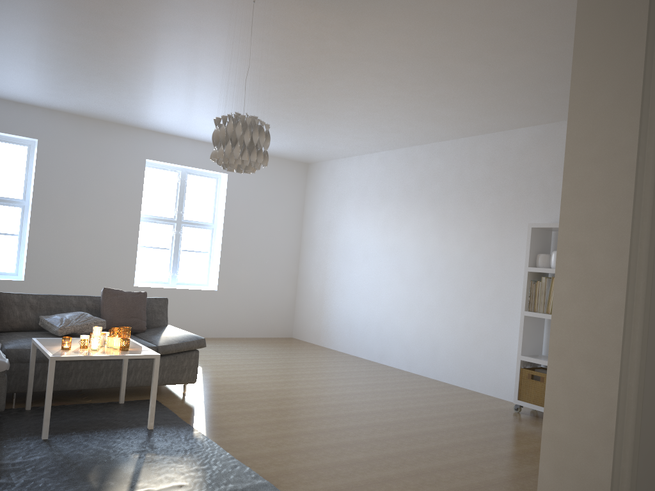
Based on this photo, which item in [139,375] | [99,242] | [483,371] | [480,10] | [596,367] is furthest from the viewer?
[99,242]

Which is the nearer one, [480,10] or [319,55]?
[480,10]

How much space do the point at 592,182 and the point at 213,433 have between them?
332cm

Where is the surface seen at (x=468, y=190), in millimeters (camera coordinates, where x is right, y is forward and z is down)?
(1581, 6357, -721)

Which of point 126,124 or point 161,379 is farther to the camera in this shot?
point 126,124

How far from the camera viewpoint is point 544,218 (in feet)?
18.2

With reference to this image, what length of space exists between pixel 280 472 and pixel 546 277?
10.3 ft

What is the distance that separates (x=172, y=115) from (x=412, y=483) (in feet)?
16.6

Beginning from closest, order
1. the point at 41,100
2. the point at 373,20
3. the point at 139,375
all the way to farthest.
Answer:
the point at 373,20, the point at 139,375, the point at 41,100

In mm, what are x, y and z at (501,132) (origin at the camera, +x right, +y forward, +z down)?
(1854, 6055, -1301)

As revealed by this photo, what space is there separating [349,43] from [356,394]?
3.14 metres

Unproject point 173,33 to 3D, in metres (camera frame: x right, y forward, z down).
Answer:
(-1.12, 4.15, -1.62)

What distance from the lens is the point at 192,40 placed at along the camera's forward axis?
4.25 metres

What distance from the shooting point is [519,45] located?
382cm

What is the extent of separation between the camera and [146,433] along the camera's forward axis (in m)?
3.68

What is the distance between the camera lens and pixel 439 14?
3463mm

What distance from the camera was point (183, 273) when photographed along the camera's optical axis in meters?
8.22

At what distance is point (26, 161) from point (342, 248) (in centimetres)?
423

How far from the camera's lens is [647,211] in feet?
3.38

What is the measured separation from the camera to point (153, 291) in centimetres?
772

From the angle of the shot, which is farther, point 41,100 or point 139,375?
point 41,100

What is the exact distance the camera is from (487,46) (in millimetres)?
3887

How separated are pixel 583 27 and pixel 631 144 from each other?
28cm
